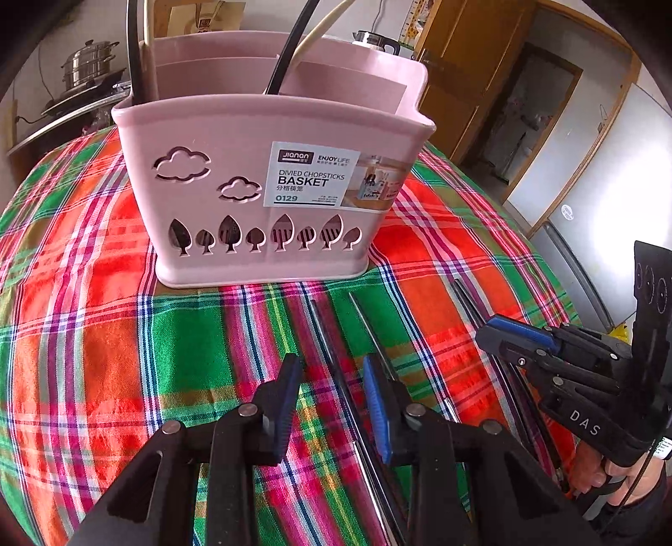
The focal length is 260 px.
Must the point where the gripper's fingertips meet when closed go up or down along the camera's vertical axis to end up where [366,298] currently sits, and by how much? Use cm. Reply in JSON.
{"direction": "up", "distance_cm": 3.2}

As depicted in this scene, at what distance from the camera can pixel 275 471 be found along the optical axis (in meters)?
0.098

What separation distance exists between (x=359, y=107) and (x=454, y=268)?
16.6 centimetres

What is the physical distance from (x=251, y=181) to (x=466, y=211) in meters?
0.276

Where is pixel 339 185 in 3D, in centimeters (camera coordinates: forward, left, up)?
(11.3, -0.3, 5.1)

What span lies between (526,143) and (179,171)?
4.171 meters

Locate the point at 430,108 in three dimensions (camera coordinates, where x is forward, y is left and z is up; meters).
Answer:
(1.039, -0.516, 0.981)

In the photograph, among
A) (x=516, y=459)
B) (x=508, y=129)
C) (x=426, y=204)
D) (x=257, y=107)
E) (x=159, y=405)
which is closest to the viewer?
(x=516, y=459)

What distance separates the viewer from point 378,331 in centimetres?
15.5

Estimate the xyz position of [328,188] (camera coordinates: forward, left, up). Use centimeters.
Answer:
(11.3, 0.2, 4.9)

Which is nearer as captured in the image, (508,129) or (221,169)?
(221,169)

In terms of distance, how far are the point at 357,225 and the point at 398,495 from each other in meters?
0.150

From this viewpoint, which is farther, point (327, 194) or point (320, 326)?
point (320, 326)

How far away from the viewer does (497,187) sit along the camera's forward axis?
257.6 centimetres

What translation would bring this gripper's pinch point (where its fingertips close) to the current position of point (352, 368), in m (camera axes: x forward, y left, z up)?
(0.007, -0.011, -0.006)

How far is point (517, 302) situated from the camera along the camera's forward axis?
206 millimetres

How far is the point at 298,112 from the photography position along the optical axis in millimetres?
77

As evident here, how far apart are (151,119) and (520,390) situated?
273mm

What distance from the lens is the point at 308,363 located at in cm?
13.2

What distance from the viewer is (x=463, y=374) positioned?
0.494 feet

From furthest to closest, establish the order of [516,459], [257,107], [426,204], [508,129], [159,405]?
[508,129]
[426,204]
[159,405]
[257,107]
[516,459]

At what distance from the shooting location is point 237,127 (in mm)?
76

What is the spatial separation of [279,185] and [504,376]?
0.197 m

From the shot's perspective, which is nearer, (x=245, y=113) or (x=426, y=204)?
(x=245, y=113)

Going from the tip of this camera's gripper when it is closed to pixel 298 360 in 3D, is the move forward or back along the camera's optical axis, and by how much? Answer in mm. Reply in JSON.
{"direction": "back", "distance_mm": 19}

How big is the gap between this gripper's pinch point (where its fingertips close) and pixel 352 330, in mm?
26

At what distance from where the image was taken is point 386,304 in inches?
6.61
